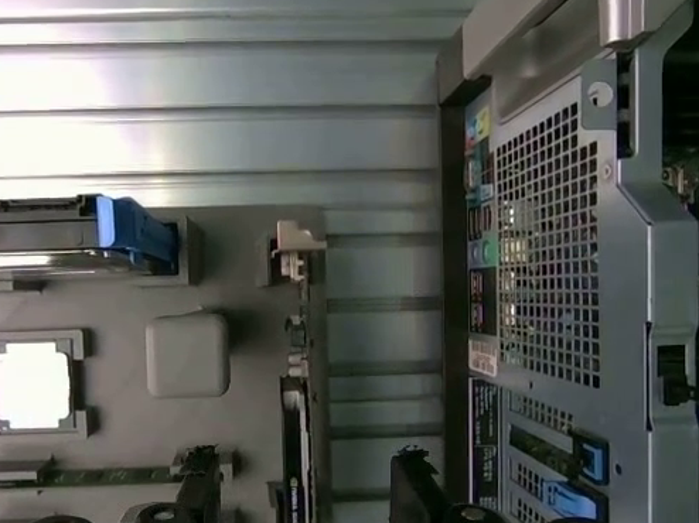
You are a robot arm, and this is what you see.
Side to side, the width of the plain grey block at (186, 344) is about 2.8 centimetres.
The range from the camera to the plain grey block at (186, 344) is 19.7 centimetres.
